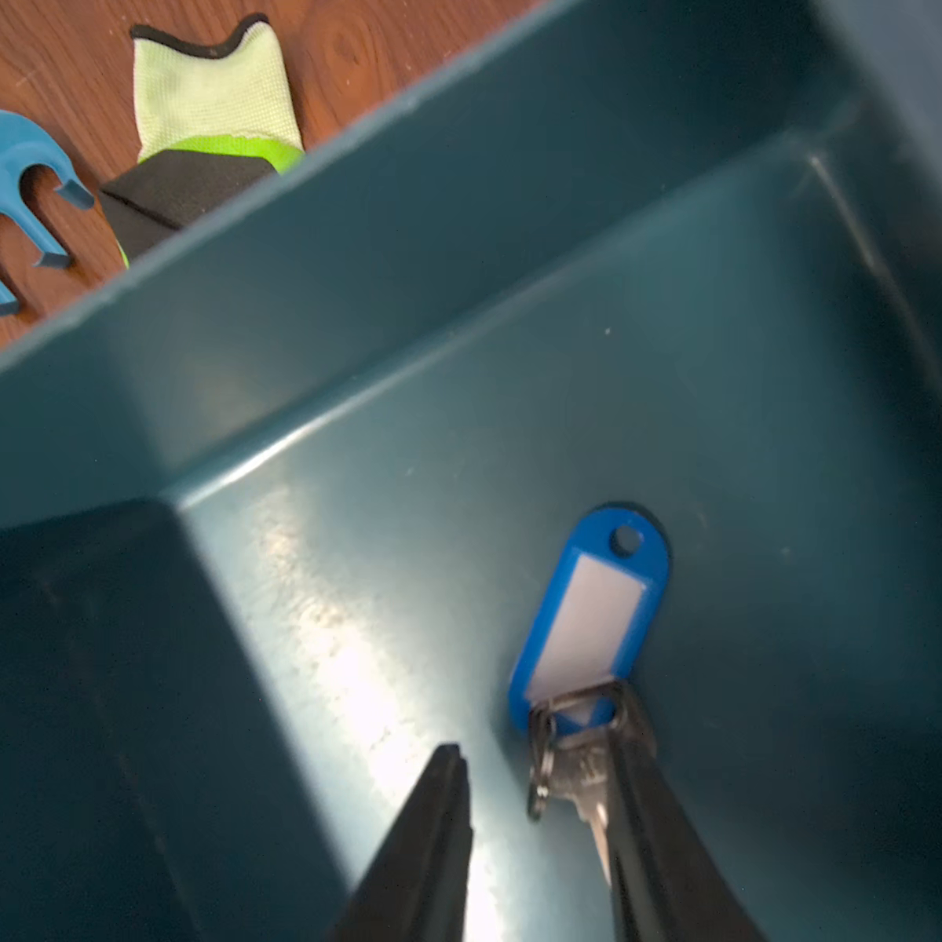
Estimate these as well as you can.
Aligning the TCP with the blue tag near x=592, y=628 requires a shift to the right.
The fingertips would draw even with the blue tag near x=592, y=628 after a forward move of 0.9 in.
